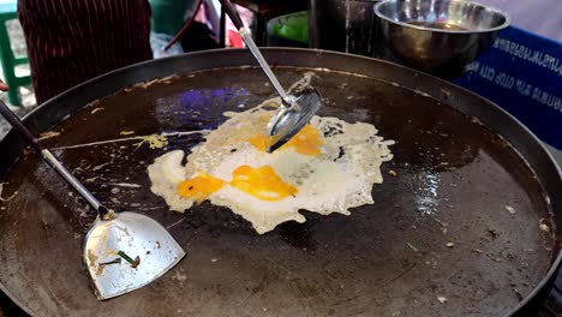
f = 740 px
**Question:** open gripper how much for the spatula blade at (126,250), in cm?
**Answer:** 10.5

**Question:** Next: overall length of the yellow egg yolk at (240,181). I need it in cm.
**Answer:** 15.3

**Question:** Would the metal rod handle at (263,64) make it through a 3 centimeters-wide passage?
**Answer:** yes

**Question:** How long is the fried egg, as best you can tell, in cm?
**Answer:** 32.4

